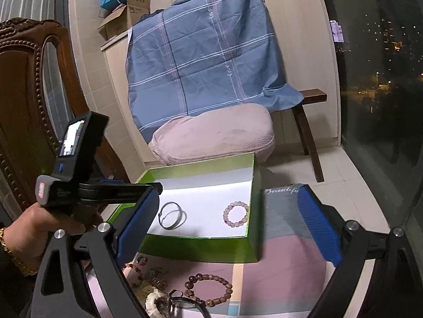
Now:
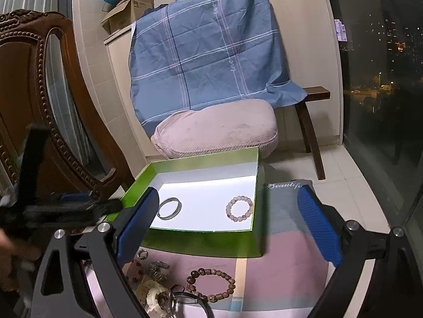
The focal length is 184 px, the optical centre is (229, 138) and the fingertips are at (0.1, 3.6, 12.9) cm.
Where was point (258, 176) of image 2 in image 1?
[253, 181]
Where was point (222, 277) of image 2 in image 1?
[219, 282]
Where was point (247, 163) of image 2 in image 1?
[242, 169]
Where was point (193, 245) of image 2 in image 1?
[190, 251]
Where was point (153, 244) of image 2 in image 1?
[152, 250]
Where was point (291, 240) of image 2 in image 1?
[287, 244]
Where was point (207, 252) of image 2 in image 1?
[205, 258]
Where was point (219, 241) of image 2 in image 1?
[216, 247]
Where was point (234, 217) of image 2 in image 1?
[231, 222]
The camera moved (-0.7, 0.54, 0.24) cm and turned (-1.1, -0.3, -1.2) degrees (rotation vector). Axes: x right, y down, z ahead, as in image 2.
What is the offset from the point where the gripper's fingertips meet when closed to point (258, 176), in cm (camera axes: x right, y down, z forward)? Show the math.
Match in image 1: (253, 181)
Lens distortion: small
Corrected for the turn = (253, 181) rotated by (1.1, 0.3, 1.2) degrees = (253, 178)
Disparity in x = 253 - 258 = -5 px, too small to triangulate
Estimated depth ≈ 29.3 cm
Right of the camera ≈ 4.8 cm
Down from the camera ≈ 6.2 cm
Offset = (right, down, depth) - fingertips = (4.8, 6.2, 29.3) - (0.1, 3.6, 12.9) = (4.7, 2.6, 16.4) cm
Between the fingers? no
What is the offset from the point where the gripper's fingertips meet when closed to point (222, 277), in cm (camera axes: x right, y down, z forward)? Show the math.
Match in image 1: (219, 282)
Lens distortion: too large to triangulate
Estimated depth ≈ 20.6 cm
Right of the camera ≈ -1.0 cm
Down from the camera ≈ 19.6 cm
Offset = (right, down, depth) - fingertips = (-1.0, 19.6, 20.6) - (0.1, 3.6, 12.9) = (-1.1, 16.0, 7.7) cm
Between the fingers? no
